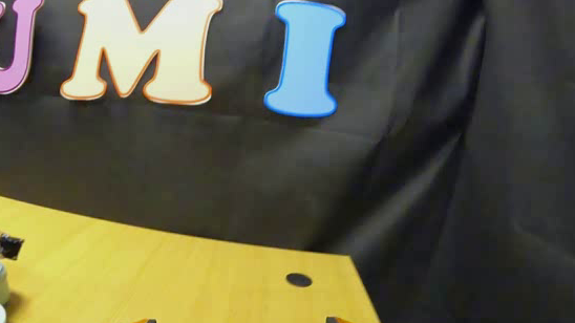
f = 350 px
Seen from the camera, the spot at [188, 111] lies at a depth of 0.75 metres.
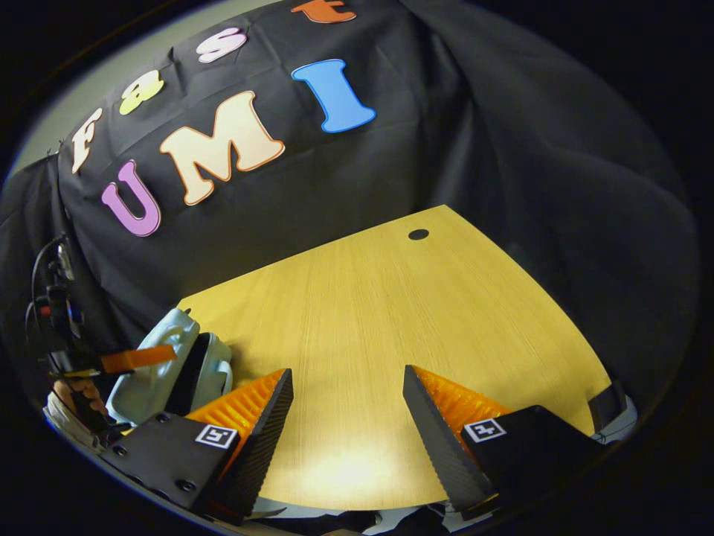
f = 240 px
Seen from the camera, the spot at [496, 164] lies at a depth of 0.68 metres.
